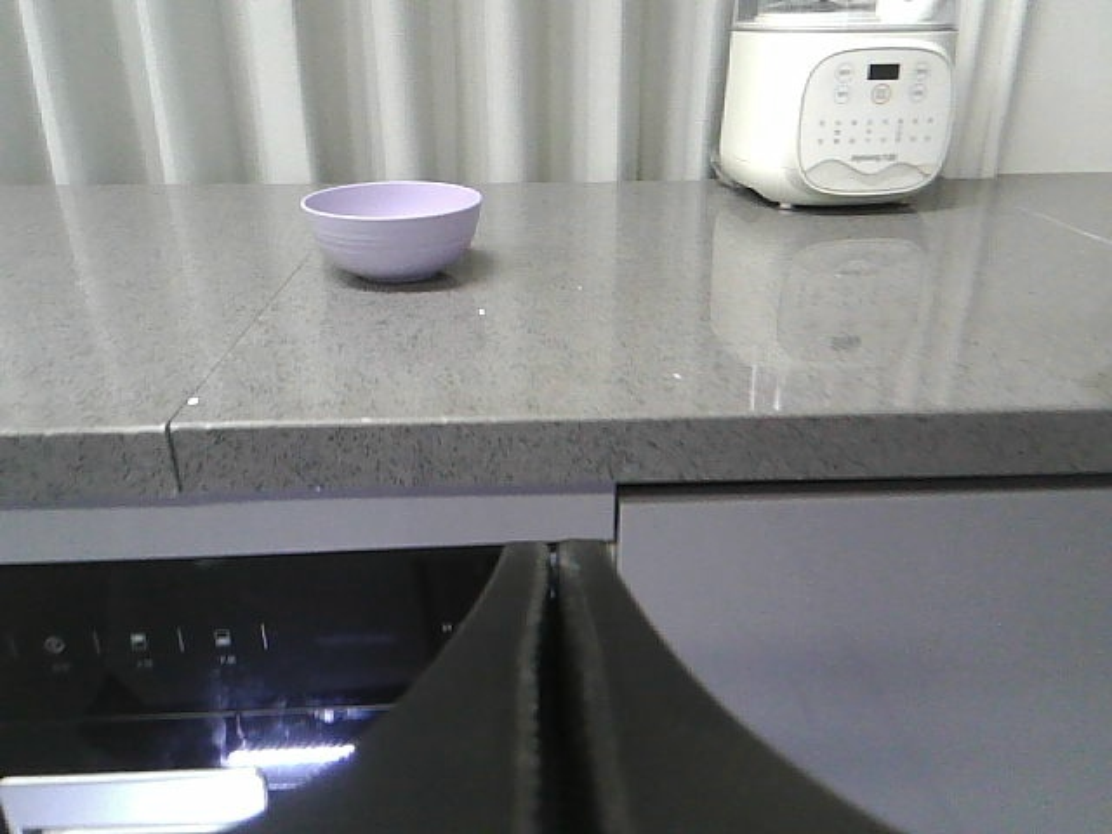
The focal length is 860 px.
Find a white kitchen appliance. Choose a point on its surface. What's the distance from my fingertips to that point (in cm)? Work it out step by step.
Where the fingertips would meet: at (556, 606), depth ≈ 12.0 cm
White kitchen appliance: at (840, 86), depth ≈ 78.6 cm
Ahead = object depth − fingertip depth = 78.6 − 12.0 = 66.6 cm
Right of the fingertips ≈ 25.6 cm
Down from the fingertips ≈ -30.6 cm
Distance = √(ahead² + right² + down²) = √(66.6² + 25.6² + (-30.6)²) = 77.6 cm
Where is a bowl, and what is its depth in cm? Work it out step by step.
Position in the image: (395, 233)
Edges: (313, 231), (473, 231)
Size in the image = 473 − 313 = 160 px
True size ≈ 11.3 cm
Distance from the camera = focal length × true size ÷ size in the image = 860 × 11.3 ÷ 160 = 60.7 cm
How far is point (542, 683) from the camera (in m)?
0.09
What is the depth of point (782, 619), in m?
0.51
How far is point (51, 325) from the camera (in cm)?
56.4
